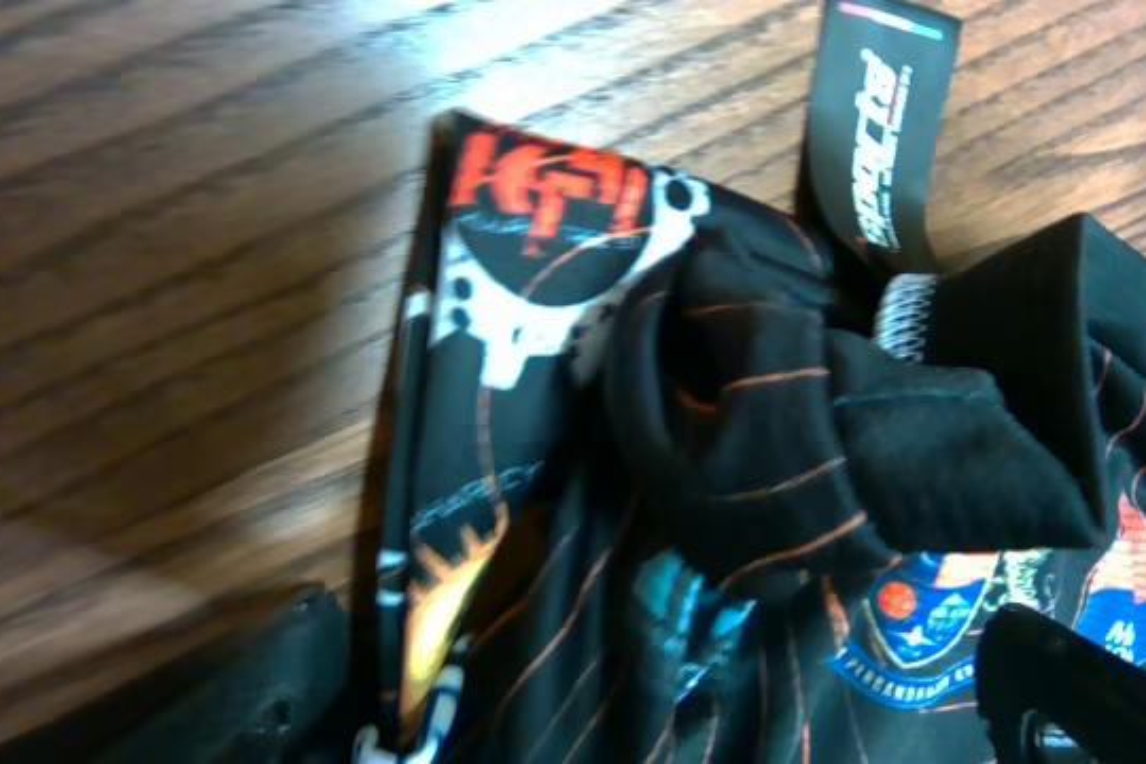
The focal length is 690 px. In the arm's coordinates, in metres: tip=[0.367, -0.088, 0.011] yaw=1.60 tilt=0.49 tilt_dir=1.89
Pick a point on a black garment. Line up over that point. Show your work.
Black garment: at (737, 495)
Where the gripper would land: (659, 627)
Error right in the picture ≈ 0.007 m
Error up in the picture ≈ 0.023 m
Picture right, in the arm's axes = (cos(yaw), sin(yaw)) = (cos(1.60), sin(1.60)) = (-0.029, 1.000)
Picture up, in the arm's axes = (-sin(yaw), cos(yaw)) = (-1.000, -0.029)
Move = error right × picture right + error up × picture up = 0.007 × (-0.029, 1.000) + 0.023 × (-1.000, -0.029) = (-0.023, 0.006) m
Goal = tip + move = (0.367, -0.088) + (-0.023, 0.006) = (0.344, -0.082) m
Length of the move = √((-0.023)² + 0.006²) = 0.024 m
Lined up to begin with (within 0.02 m)? 0.024 ≥ 0.02, so no
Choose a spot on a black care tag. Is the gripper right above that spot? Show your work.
Black care tag: at (888, 41)
Where the gripper would land: (659, 627)
Error right in the picture ≈ 0.052 m
Error up in the picture ≈ 0.081 m
Picture right, in the arm's axes = (cos(yaw), sin(yaw)) = (cos(1.60), sin(1.60)) = (-0.029, 1.000)
Picture up, in the arm's axes = (-sin(yaw), cos(yaw)) = (-1.000, -0.029)
Move = error right × picture right + error up × picture up = 0.052 × (-0.029, 1.000) + 0.081 × (-1.000, -0.029) = (-0.083, 0.050) m
Goal = tip + move = (0.367, -0.088) + (-0.083, 0.050) = (0.284, -0.038) m
Length of the move = √((-0.083)² + 0.050²) = 0.097 m
Lined up (within 0.02 m)? 0.097 ≥ 0.02, so no
